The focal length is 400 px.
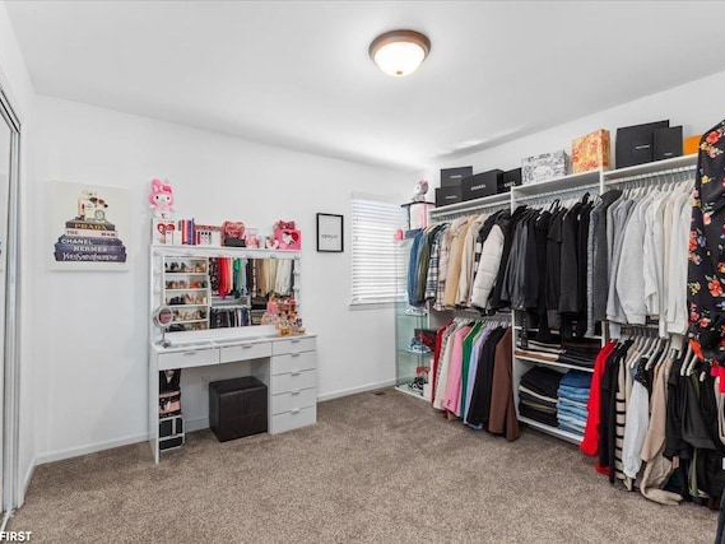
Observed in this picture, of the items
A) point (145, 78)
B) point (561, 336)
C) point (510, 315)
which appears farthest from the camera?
point (510, 315)

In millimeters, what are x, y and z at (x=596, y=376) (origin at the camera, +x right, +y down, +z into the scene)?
(1450, 648, 2522)

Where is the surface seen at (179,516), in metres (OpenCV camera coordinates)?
(-0.95, 1.27, 2.06)

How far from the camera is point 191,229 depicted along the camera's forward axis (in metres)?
3.16

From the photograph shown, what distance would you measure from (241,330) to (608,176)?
303cm

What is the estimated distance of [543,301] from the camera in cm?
281

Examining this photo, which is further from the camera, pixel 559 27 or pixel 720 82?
pixel 720 82

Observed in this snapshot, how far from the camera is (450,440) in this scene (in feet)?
9.92

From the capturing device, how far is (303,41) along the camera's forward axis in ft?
6.91

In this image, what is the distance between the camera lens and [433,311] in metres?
4.23

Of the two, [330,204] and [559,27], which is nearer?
[559,27]

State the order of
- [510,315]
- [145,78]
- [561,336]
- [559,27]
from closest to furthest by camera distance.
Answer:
[559,27] → [145,78] → [561,336] → [510,315]

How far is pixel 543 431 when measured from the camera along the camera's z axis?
3140mm

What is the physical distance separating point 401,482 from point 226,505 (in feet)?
3.30

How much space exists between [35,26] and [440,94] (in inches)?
90.5

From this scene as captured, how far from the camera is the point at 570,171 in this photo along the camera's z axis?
310 centimetres

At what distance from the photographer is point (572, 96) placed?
281 cm

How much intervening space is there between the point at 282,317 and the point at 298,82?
1938 mm

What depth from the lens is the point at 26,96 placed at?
2.29 m

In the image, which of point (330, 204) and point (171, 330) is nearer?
point (171, 330)

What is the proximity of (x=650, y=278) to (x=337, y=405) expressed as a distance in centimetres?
270

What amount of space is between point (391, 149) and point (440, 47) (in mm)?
1683

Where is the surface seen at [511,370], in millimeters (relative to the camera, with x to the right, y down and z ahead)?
(1153, 761, 3138)
